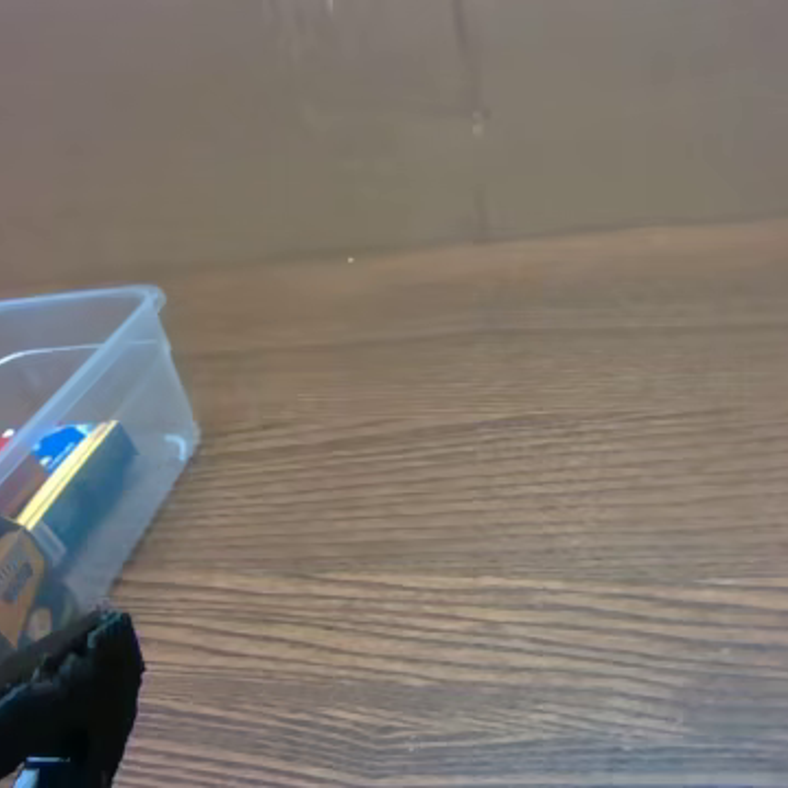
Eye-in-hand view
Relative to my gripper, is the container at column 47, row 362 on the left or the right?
Left.

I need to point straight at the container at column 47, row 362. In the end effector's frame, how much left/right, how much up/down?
Left 26.2 centimetres, then down 9.4 centimetres.

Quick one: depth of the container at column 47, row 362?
43.7 centimetres.

